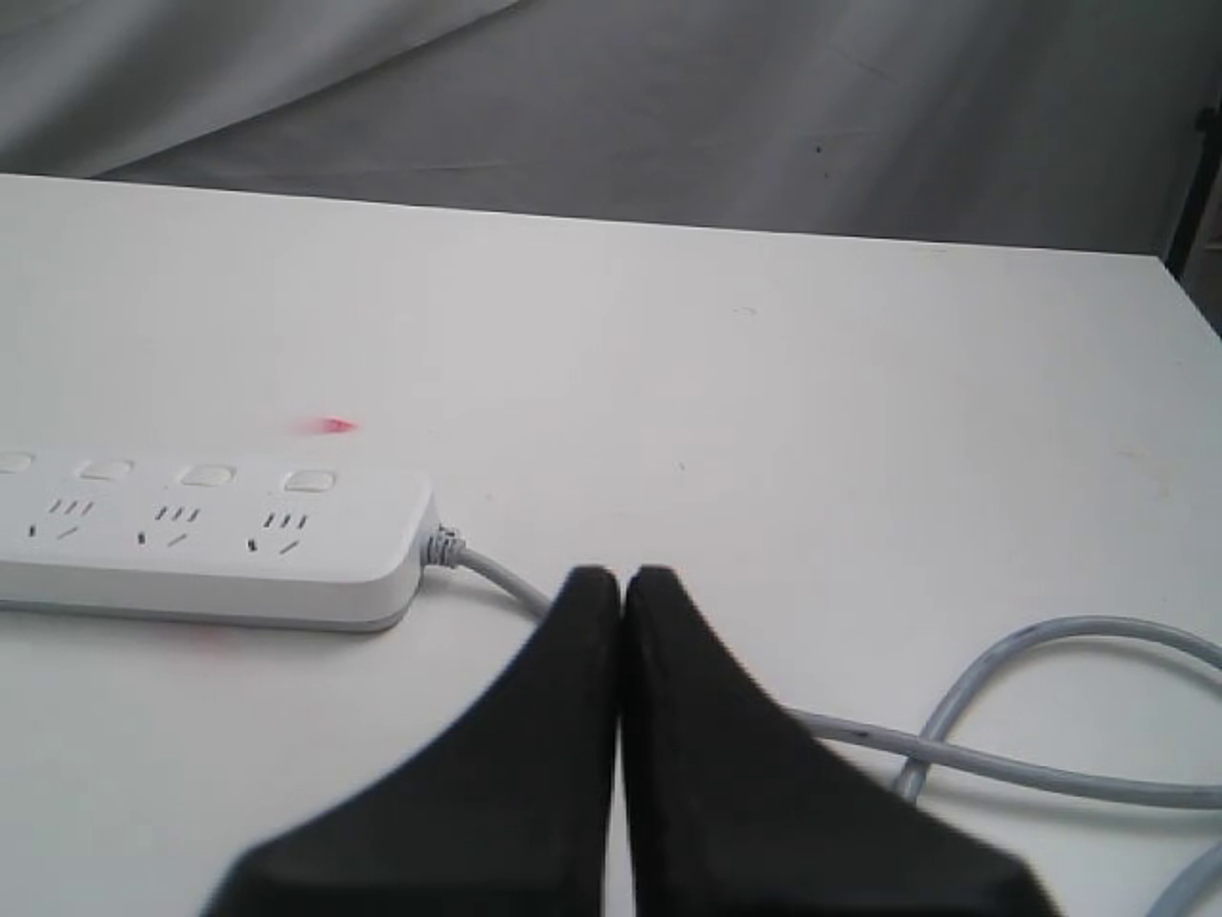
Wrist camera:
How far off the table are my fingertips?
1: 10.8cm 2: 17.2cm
2
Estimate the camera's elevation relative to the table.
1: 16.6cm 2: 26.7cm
2
